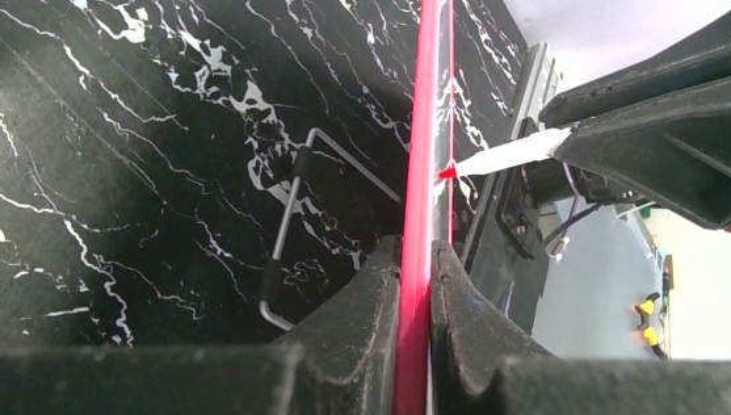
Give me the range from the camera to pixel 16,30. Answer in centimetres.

27.8

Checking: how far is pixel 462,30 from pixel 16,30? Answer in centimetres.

47.5

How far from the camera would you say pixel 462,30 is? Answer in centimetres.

64.4

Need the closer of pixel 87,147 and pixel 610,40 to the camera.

pixel 87,147

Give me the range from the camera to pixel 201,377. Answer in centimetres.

3.4

